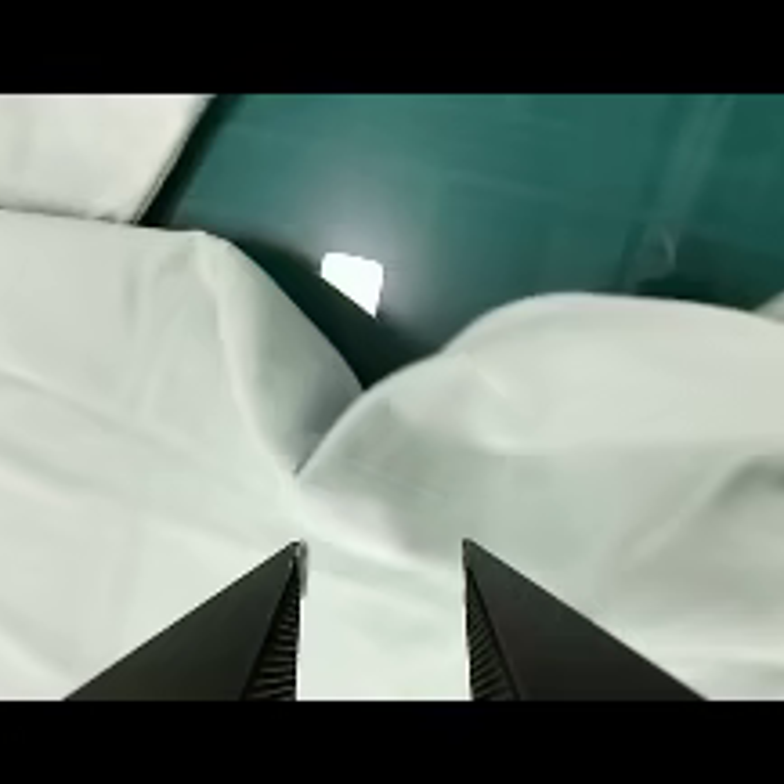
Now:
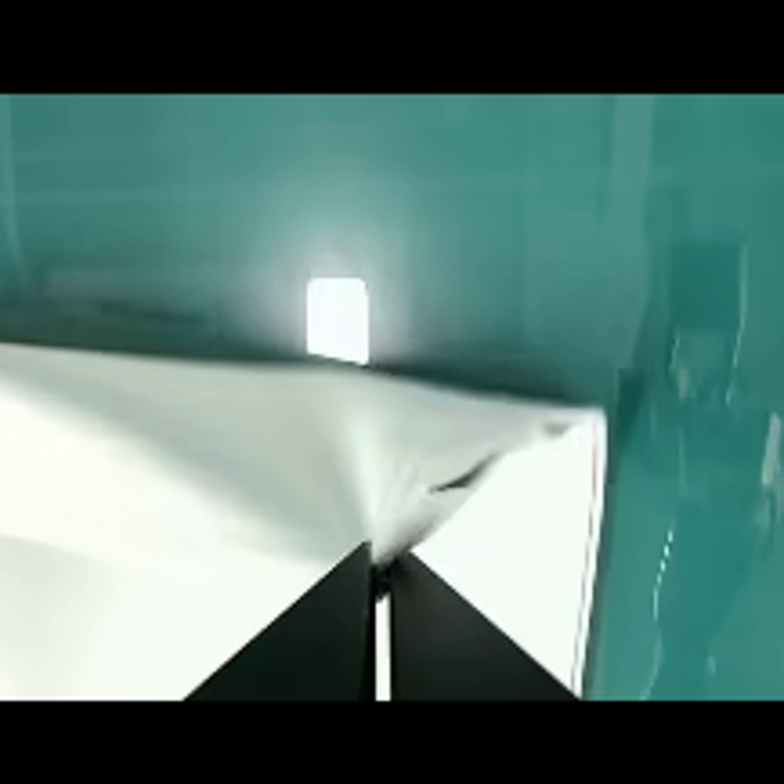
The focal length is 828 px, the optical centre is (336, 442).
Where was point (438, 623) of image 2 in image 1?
on the gripper
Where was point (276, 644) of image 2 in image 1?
on the gripper
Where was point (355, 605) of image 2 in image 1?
on the gripper
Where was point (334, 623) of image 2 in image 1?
on the gripper
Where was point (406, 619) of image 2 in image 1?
on the gripper
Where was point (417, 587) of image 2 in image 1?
on the gripper
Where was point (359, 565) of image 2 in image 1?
on the gripper
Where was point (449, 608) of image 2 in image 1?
on the gripper
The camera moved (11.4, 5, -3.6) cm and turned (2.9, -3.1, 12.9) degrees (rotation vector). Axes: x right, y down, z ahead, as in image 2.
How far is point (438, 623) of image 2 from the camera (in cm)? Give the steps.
Same point in image 1: it moves with the camera, so can't triangulate
Estimated depth: about 12.9 cm
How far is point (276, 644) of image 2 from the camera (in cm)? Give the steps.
Same point in image 1: it moves with the camera, so can't triangulate
Estimated depth: about 11.7 cm
